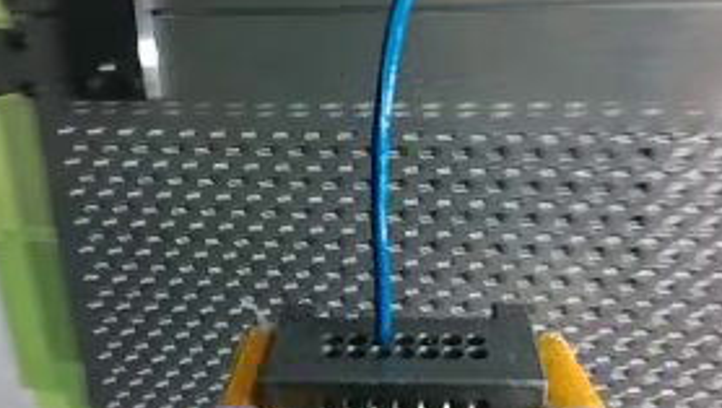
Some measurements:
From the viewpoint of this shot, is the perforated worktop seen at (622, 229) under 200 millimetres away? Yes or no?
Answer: No
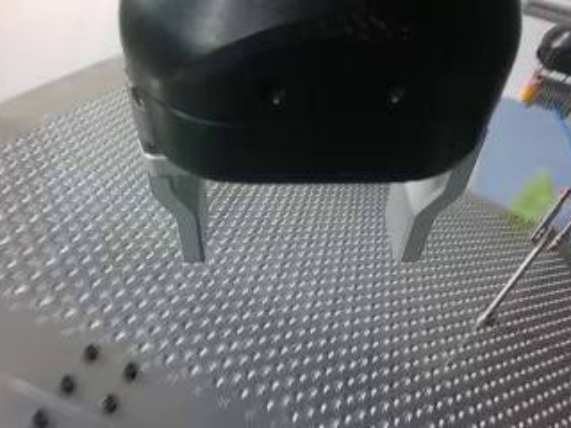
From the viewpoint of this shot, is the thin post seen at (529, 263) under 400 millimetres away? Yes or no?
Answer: No
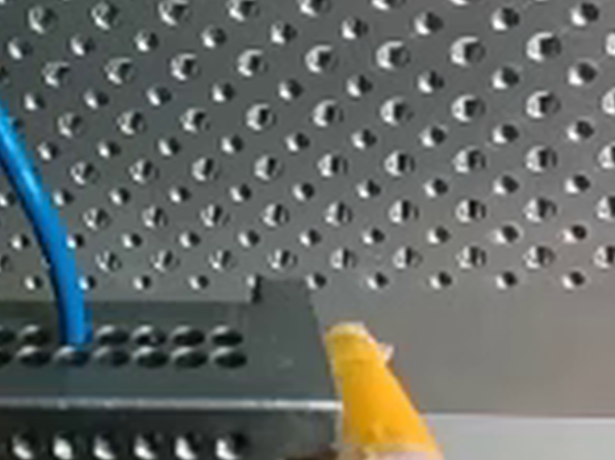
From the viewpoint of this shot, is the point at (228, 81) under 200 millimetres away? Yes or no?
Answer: No
